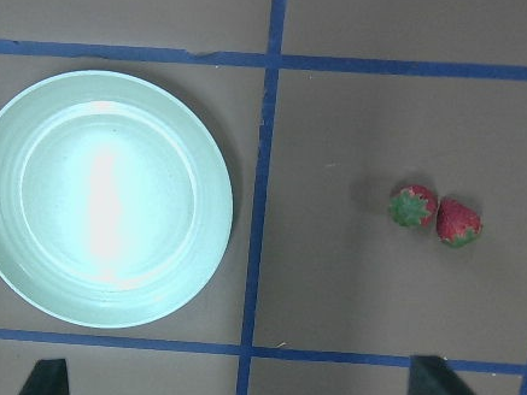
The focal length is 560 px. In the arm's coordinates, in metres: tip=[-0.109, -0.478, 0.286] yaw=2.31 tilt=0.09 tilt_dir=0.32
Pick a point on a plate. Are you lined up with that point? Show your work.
Plate: at (103, 194)
Going straight down, the gripper lands at: (232, 176)
Error right in the image ≈ -0.099 m
Error up in the image ≈ -0.011 m
Image right, in the arm's axes = (cos(yaw), sin(yaw)) = (cos(2.31), sin(2.31)) = (-0.674, 0.739)
Image up, in the arm's axes = (-sin(yaw), cos(yaw)) = (-0.739, -0.674)
Move = error right × image right + error up × image up = -0.099 × (-0.674, 0.739) + (-0.011) × (-0.739, -0.674) = (0.075, -0.066) m
Target = tip + move = (-0.109, -0.478) + (0.075, -0.066) = (-0.034, -0.544) m
Length of the move = √(0.075² + (-0.066)²) = 0.100 m
Lined up (within 0.02 m)? 0.100 ≥ 0.02, so no
